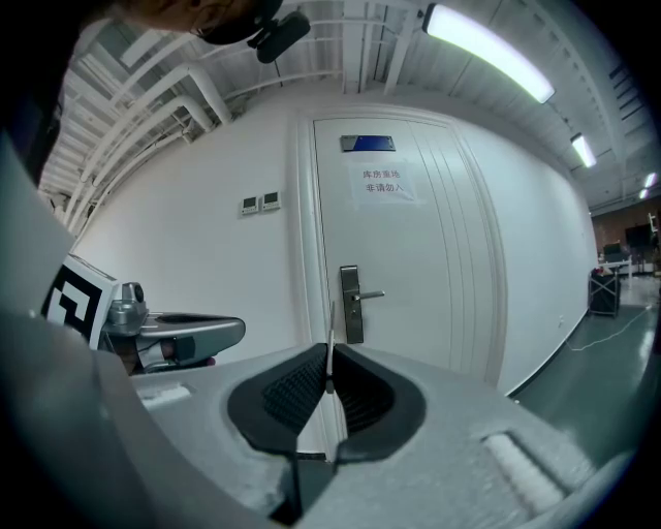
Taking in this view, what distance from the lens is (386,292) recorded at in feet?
2.074

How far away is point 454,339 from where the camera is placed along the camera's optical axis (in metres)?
0.602

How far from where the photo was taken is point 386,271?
639 mm

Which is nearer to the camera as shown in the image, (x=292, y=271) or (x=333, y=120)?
(x=292, y=271)

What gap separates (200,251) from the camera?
65.5 centimetres

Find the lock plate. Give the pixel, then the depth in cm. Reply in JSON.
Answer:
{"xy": [353, 303], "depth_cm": 62.5}

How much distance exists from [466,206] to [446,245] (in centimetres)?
27.4

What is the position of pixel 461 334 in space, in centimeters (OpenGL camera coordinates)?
(63.1, -34.6, -60.2)

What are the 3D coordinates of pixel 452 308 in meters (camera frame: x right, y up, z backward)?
(0.564, -0.209, -0.615)

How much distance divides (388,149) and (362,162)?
181 millimetres

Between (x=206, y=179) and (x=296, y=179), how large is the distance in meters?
0.570

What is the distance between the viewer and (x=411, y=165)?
0.672m

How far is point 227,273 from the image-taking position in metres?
0.644

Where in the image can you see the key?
(328,355)

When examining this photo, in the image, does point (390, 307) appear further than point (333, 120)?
No

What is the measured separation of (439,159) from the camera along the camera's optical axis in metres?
0.672

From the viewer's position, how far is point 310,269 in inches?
24.92

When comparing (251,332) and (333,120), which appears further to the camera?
(333,120)

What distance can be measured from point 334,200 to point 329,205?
0.027 metres
